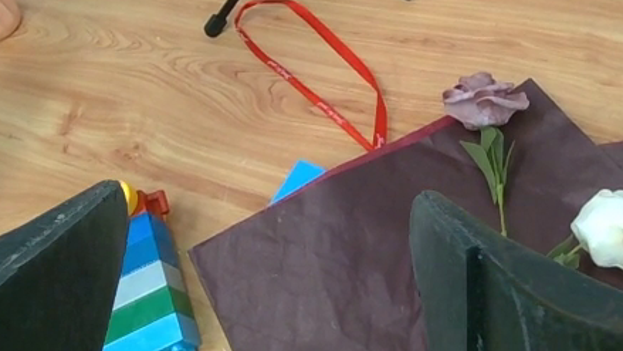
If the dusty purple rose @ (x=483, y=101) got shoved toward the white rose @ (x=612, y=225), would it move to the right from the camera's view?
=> Yes.
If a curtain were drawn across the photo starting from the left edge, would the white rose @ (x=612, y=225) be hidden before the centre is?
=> No.
